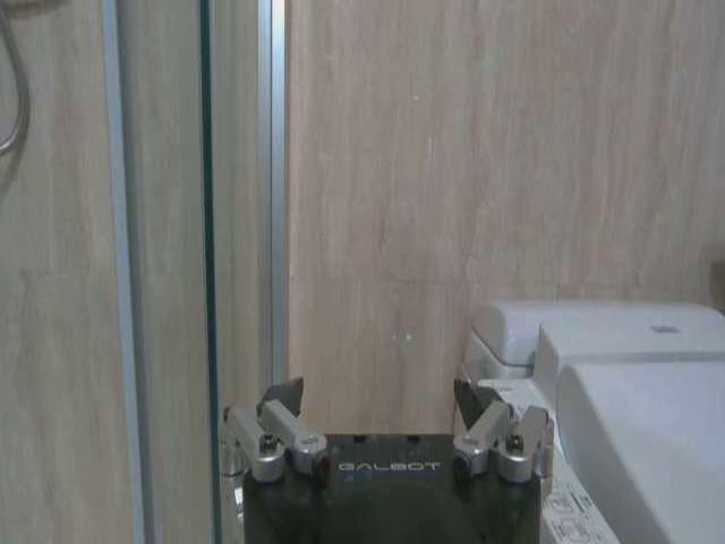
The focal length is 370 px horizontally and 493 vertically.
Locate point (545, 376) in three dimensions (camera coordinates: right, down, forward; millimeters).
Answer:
(258, 107, 536)

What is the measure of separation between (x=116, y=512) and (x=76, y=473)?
0.094 meters

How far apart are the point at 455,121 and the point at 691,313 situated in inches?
18.68

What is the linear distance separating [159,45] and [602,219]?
0.880 metres

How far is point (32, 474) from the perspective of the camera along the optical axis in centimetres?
70.6

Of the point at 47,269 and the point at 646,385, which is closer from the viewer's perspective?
the point at 646,385

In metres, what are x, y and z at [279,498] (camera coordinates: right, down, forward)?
(-0.029, 0.054, 0.123)

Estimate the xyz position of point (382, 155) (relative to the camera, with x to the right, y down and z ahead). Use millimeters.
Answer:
(29, -178, 718)

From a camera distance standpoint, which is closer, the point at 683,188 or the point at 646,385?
the point at 646,385

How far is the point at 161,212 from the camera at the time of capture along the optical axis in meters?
0.635

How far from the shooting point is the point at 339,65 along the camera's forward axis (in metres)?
0.687

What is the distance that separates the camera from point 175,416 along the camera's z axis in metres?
0.673

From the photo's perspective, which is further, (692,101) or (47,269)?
(692,101)

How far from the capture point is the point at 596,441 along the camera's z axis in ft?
1.421

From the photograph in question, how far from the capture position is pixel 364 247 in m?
0.741

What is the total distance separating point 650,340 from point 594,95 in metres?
0.405

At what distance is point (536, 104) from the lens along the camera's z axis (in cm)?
73.4

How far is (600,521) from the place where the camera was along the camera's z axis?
38.8cm

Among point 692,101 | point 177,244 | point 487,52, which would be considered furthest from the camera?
point 692,101

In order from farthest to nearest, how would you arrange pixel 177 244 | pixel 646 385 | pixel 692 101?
pixel 692 101
pixel 177 244
pixel 646 385

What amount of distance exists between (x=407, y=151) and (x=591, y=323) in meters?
0.389

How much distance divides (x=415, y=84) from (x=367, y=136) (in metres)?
0.117

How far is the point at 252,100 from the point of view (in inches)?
25.33
